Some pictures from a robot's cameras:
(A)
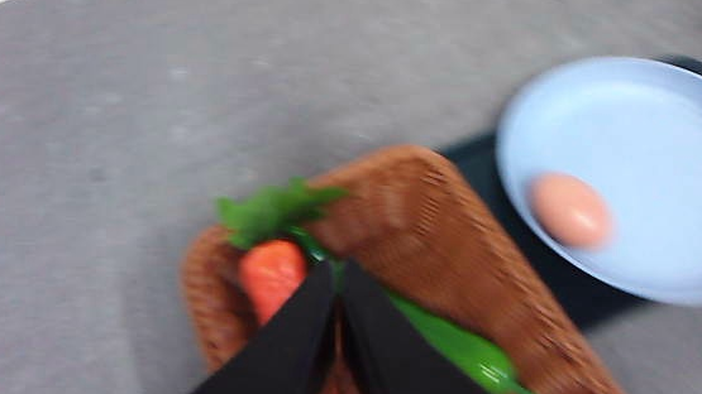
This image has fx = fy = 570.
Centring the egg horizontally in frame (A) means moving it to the left.
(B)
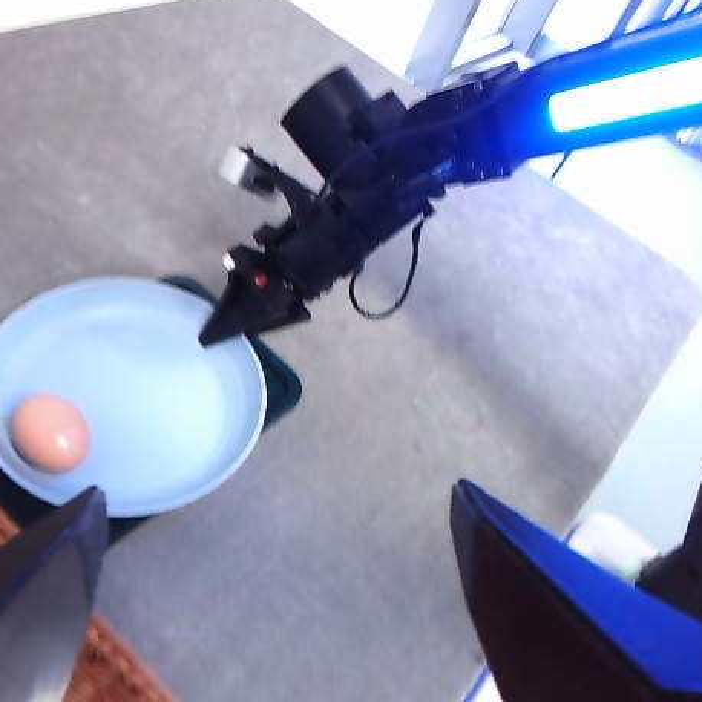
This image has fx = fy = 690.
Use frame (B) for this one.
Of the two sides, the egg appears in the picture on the left.
